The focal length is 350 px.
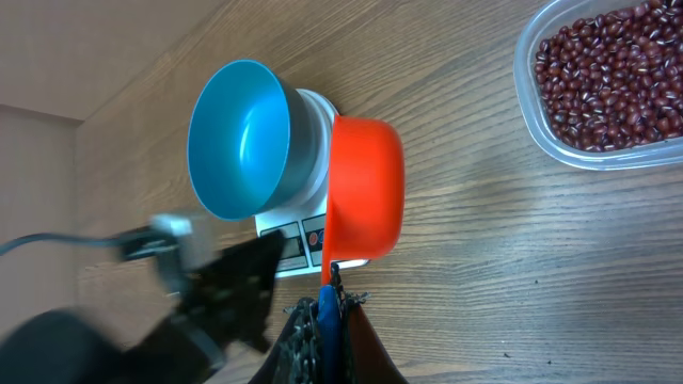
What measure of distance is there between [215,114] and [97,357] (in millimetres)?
291

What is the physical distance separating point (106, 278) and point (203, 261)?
2.204 ft

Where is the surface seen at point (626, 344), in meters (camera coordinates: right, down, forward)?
(0.207, 0.110, 0.247)

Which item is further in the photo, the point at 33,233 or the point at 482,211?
the point at 33,233

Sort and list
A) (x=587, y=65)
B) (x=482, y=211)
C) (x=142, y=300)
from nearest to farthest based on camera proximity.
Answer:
1. (x=587, y=65)
2. (x=482, y=211)
3. (x=142, y=300)

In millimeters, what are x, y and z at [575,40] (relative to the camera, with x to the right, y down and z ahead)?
(161, -102, 233)

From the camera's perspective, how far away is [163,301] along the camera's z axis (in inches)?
24.21

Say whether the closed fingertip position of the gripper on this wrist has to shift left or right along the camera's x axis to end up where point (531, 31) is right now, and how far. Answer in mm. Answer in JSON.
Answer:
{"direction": "right", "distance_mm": 127}

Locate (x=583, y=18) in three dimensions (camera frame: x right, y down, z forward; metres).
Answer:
(0.163, -0.115, 0.229)

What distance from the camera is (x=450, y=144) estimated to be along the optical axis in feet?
1.076

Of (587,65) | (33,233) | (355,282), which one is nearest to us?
(587,65)

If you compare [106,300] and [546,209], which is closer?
[546,209]

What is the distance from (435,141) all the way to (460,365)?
20.9cm

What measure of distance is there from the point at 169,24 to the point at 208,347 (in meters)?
0.558

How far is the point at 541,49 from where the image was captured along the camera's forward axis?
0.237 m

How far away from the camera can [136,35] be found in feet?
1.987

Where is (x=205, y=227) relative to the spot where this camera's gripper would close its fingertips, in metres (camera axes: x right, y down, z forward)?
(-0.099, -0.007, 0.164)

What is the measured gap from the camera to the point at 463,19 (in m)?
0.326

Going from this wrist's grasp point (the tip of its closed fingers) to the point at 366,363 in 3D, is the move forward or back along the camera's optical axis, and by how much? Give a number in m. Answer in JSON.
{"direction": "back", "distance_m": 0.035}

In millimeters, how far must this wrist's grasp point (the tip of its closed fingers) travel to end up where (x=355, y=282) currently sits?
296

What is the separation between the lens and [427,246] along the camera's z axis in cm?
33.7

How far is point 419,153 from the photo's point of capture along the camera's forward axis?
0.346 metres

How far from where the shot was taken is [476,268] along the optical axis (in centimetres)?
30.9

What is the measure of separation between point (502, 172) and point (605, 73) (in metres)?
0.102

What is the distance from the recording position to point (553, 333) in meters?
0.273

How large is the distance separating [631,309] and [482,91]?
204 mm

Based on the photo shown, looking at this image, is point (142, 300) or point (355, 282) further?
point (142, 300)
